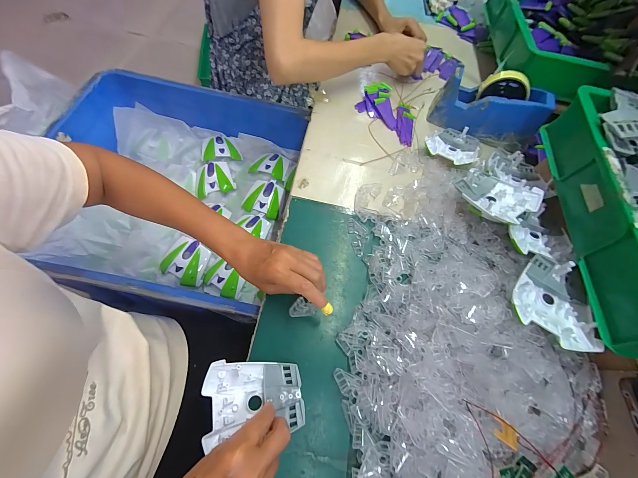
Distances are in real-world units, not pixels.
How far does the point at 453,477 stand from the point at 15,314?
425mm

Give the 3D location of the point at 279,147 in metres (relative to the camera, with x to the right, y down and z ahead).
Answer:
(-0.107, -0.249, 0.725)

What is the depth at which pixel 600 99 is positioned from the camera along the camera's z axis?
1.278 feet

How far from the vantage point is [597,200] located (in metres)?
0.337

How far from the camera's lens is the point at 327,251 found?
42.2 centimetres

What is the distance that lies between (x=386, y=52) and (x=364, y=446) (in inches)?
25.97

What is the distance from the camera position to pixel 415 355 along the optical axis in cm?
32.6

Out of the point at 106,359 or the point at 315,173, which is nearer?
the point at 106,359

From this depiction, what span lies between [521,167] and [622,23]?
0.426m

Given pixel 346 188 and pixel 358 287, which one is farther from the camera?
pixel 346 188

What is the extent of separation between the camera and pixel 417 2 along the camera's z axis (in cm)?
79.8

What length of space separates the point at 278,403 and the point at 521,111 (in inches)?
24.85

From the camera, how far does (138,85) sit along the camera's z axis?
0.639 m

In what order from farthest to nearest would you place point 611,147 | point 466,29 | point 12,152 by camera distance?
point 466,29, point 611,147, point 12,152

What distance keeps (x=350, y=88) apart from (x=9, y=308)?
62.6 cm

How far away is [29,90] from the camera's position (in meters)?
0.571

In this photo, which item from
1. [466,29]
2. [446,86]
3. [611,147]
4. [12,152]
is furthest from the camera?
[466,29]

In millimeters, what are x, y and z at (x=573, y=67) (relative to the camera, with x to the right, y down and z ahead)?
(452, -305, 476)

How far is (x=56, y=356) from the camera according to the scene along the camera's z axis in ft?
0.837

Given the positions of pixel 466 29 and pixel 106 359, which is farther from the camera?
pixel 466 29

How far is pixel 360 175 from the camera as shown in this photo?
49.1 cm

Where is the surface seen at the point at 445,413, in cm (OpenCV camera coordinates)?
(13.2, 18.3, 28.1)

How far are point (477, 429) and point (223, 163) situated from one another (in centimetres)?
67.9
